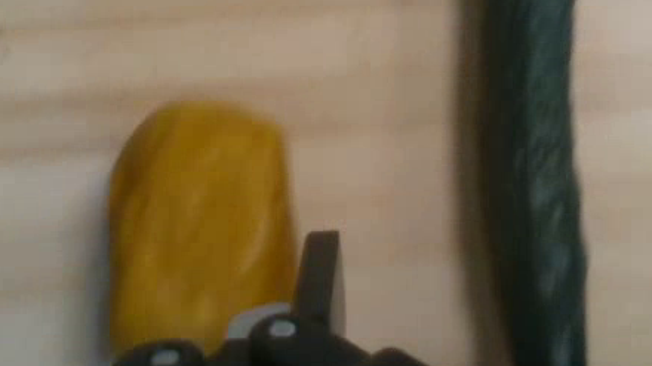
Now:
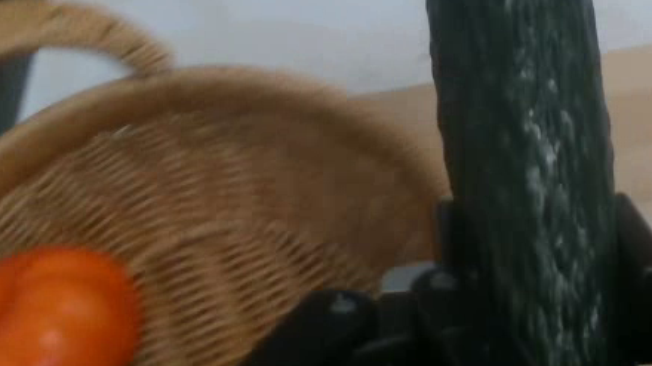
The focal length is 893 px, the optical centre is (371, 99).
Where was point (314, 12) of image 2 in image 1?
out of view
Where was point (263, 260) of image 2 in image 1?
out of view
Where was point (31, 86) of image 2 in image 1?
out of view
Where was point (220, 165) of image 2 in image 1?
out of view
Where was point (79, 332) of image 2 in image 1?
out of view
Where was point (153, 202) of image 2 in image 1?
out of view
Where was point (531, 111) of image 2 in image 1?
out of view
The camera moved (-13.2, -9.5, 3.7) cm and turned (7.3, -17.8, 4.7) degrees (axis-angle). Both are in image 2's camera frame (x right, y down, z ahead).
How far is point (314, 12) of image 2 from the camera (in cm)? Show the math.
Same point in image 1: out of view, so can't triangulate
Depth ≈ 42.5 cm
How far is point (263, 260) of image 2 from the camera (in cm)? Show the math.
Same point in image 1: out of view, so can't triangulate
Depth ≈ 33.6 cm
